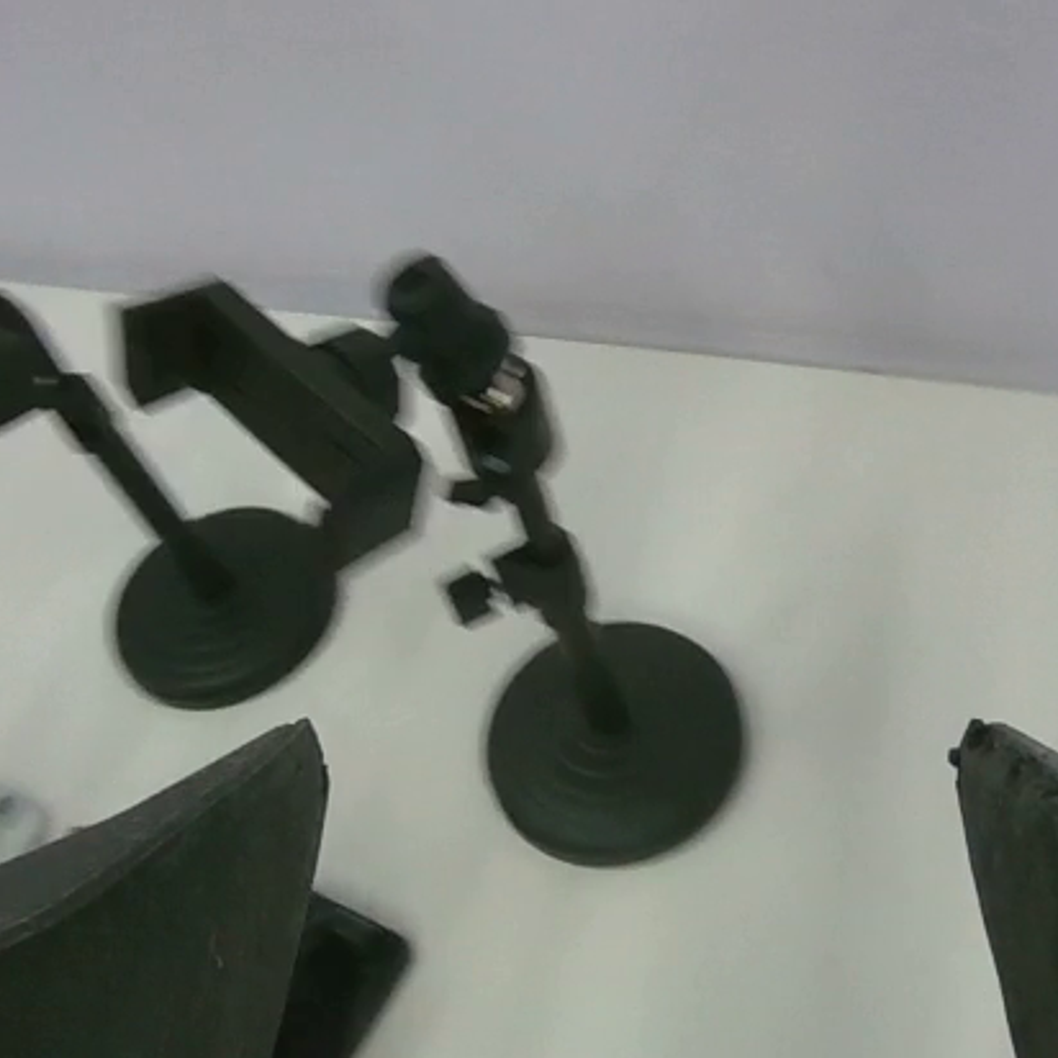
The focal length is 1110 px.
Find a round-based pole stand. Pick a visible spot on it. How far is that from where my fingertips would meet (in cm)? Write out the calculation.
Where the fingertips would meet: at (639, 745), depth ≈ 15.0 cm
Round-based pole stand: at (607, 794), depth ≈ 45.1 cm
Forward = object depth − fingertip depth = 45.1 − 15.0 = 30.1 cm
Right of the fingertips ≈ -1.6 cm
Down from the fingertips ≈ 5.4 cm
Straight-line distance = √(forward² + right² + down²) = √(30.1² + (-1.6)² + 5.4²) = 30.6 cm
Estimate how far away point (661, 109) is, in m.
0.509
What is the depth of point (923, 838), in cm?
43.7
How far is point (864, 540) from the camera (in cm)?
52.4
